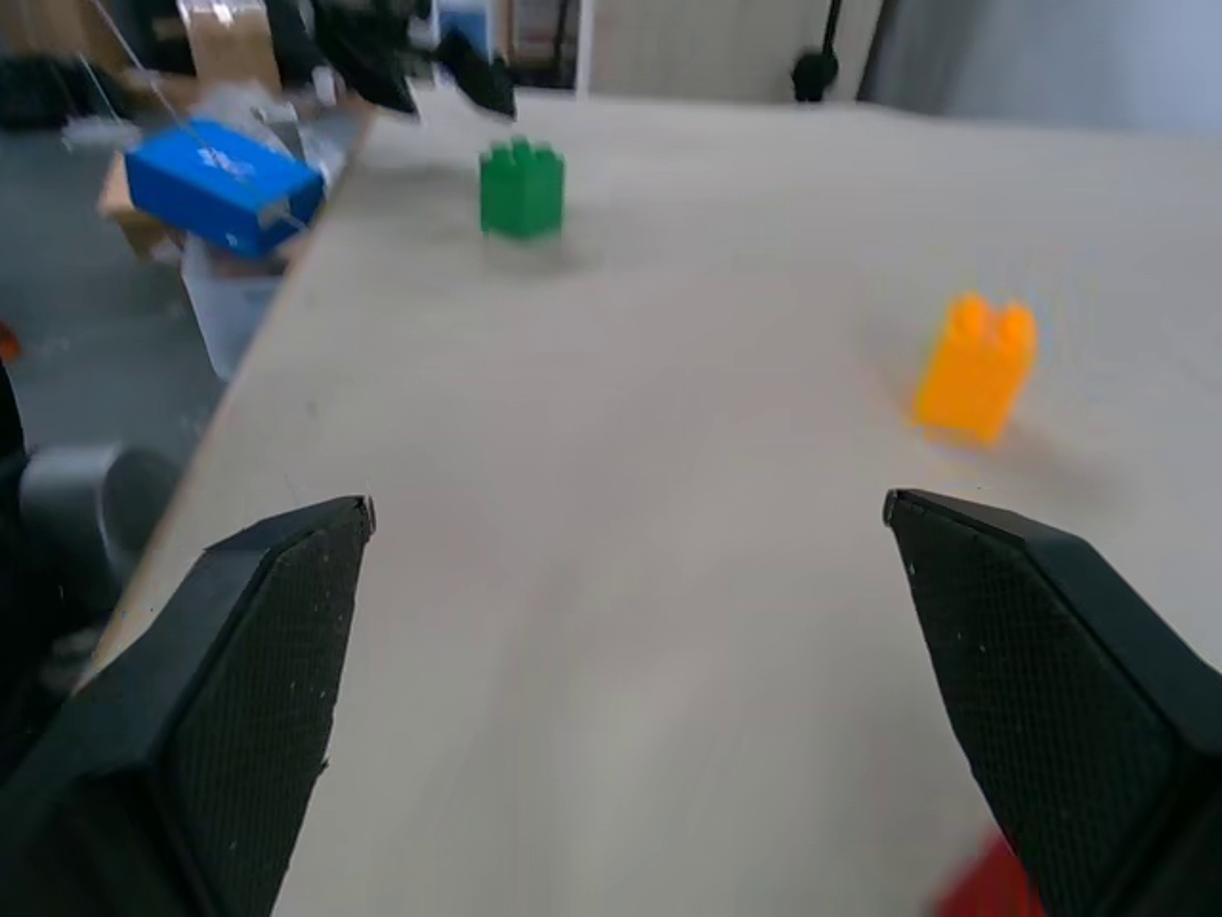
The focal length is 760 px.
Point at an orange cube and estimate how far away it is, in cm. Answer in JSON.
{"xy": [986, 352], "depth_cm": 25.6}
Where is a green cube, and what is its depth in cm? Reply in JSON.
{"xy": [520, 172], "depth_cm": 36.5}
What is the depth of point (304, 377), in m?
0.281
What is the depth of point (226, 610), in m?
0.066
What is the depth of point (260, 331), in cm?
30.6
